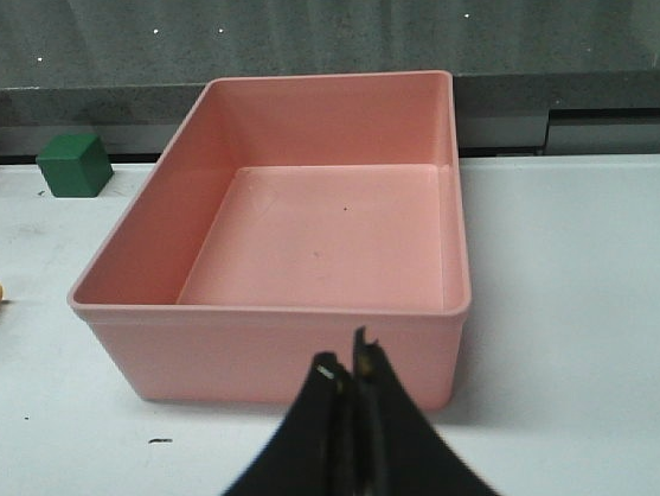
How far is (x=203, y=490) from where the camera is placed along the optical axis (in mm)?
361

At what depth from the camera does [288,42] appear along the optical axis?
0.66 meters

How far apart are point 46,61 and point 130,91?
15.1 cm

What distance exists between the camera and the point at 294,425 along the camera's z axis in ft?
0.28

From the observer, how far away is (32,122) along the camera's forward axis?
654 millimetres

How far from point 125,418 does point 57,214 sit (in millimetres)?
287

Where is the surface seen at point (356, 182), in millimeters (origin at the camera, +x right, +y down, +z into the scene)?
(27, -67, 593)

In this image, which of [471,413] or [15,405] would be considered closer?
[471,413]

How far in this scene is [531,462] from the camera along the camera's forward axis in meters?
0.35

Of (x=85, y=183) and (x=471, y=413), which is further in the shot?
(x=85, y=183)

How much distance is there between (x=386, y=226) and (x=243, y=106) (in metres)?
0.19

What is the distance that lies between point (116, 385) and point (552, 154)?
0.47 metres

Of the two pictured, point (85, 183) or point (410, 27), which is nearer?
point (85, 183)

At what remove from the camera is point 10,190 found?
0.65 metres

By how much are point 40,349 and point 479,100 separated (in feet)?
1.46

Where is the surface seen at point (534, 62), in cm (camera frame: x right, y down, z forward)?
(19.8, -17.9, 56.0)

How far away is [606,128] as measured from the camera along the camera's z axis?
58.1cm

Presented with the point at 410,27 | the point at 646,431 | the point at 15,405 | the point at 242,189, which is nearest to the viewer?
the point at 646,431

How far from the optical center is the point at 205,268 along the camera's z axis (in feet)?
1.68

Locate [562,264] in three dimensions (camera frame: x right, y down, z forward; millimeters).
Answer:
(191, 13, 479)

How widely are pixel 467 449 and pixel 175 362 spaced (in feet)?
0.62

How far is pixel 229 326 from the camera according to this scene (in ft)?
1.12

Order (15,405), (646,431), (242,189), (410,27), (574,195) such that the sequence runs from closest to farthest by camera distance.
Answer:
(646,431) → (15,405) → (574,195) → (242,189) → (410,27)
